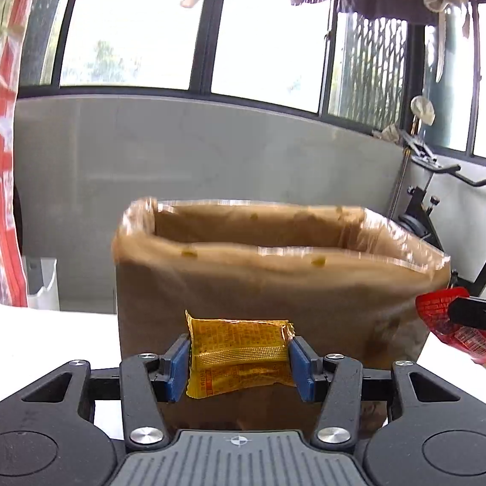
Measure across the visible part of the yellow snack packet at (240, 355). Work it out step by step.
Actual size ~ 3.3 cm
Edges: (240, 320), (240, 390)
Apparent size = 390 - 320 = 70 px
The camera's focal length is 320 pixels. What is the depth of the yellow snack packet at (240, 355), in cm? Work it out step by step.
Distance = focal length * actual size / apparent size = 320 * 3.3 / 70 = 15.1 cm
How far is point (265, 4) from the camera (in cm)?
131.9
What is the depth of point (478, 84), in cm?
131.2
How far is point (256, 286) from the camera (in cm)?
21.8
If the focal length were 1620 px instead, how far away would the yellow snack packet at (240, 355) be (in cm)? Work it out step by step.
Distance = focal length * actual size / apparent size = 1620 * 3.3 / 70 = 76.4 cm
